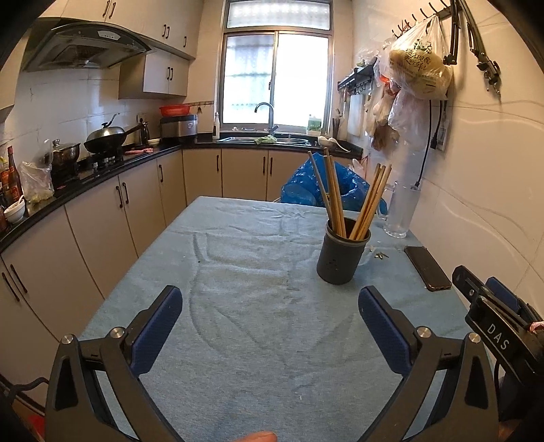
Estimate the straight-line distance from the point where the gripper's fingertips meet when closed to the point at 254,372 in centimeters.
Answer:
16.7

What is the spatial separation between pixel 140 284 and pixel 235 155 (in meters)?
1.383

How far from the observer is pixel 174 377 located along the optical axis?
18.6cm

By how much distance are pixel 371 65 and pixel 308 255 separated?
116.8 cm

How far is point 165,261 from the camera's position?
37.8 centimetres

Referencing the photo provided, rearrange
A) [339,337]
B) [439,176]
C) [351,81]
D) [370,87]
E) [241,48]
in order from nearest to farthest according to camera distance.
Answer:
[339,337] < [439,176] < [370,87] < [351,81] < [241,48]

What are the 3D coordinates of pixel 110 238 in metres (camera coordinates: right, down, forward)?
(-0.862, 0.063, 0.882)

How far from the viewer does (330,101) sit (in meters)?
1.734

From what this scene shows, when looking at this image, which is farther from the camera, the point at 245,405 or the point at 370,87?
the point at 370,87

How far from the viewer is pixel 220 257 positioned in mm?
408

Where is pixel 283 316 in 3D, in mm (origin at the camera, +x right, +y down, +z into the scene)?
(18, 136, 296)

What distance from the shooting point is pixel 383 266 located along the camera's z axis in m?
0.412

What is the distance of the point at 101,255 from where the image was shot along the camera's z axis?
32.14 inches

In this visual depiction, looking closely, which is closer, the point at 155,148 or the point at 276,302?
the point at 276,302

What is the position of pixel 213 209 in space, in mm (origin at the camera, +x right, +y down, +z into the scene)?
(-170, -49, 597)

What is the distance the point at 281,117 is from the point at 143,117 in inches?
54.78

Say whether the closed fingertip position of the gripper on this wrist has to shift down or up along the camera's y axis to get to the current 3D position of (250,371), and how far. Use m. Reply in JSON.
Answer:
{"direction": "down", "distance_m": 0.144}

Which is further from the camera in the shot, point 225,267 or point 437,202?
point 437,202

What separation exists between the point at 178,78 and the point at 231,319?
2185mm

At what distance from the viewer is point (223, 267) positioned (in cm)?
38.4

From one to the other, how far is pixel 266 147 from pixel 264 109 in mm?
768

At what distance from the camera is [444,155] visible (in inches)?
19.81

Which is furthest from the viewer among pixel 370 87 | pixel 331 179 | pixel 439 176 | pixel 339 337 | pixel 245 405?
pixel 370 87

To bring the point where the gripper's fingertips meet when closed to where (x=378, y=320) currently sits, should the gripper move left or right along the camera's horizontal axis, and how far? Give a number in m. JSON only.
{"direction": "right", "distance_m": 0.051}

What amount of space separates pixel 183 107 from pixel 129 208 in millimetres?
1239

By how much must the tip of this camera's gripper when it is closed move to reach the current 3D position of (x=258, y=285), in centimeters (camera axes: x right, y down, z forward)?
(-2.1, 6.6, 22.1)

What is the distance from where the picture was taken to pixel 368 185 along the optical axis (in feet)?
2.846
